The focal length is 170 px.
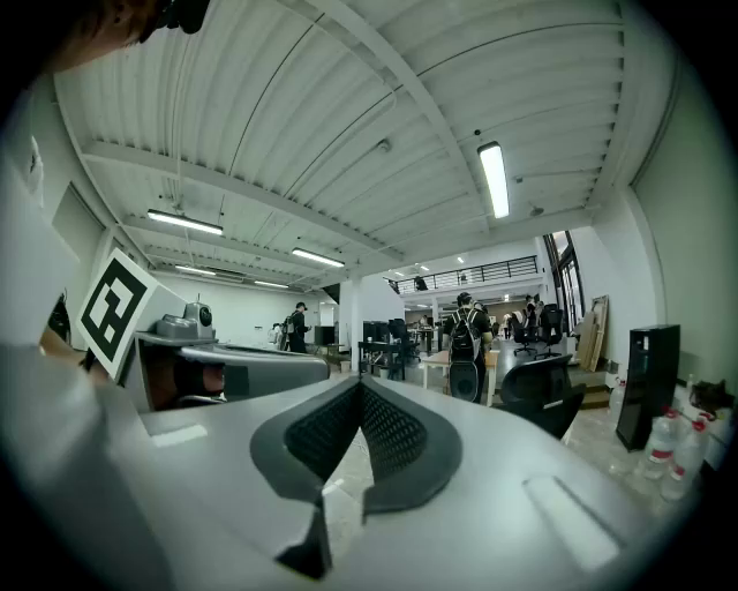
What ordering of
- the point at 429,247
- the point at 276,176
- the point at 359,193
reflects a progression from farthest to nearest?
the point at 429,247, the point at 359,193, the point at 276,176

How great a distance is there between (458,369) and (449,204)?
7.202 ft

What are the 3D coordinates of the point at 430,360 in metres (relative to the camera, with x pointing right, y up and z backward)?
(0.977, -1.055, -2.436)

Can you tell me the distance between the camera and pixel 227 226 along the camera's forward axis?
2576 mm

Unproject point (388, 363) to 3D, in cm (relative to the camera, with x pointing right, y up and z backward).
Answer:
(50.8, -165.6, -380.6)

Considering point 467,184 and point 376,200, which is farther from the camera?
point 376,200

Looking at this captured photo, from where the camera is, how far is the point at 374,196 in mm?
2155

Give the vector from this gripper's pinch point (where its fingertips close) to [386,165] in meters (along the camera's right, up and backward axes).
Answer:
(0.234, 1.402, -1.534)

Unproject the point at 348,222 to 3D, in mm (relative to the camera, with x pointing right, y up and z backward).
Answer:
(-280, 1131, -2758)

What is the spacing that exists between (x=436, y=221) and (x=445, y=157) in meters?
1.281

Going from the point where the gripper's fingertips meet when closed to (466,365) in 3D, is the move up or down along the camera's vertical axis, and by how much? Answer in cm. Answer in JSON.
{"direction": "down", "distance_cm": 75.9}

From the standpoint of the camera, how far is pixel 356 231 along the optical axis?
3.023 meters

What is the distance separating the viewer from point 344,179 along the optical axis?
1.846m

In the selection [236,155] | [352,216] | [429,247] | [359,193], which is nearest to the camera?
[236,155]

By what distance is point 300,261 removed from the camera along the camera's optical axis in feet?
13.710

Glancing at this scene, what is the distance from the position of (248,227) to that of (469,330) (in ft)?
12.302

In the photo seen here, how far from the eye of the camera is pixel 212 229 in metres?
1.995

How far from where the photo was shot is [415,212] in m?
2.491

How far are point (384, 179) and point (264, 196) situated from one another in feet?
4.928

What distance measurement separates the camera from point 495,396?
2111mm

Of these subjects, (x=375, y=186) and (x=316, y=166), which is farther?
(x=375, y=186)

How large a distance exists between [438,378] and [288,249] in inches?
170.74

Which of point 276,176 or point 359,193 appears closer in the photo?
point 276,176

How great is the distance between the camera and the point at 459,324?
1.848 meters

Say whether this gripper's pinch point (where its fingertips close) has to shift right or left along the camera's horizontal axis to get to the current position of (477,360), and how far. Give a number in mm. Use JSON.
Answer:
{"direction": "right", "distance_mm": 1262}

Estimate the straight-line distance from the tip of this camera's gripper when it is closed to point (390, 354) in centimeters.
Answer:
390.5

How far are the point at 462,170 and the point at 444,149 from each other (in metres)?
0.323
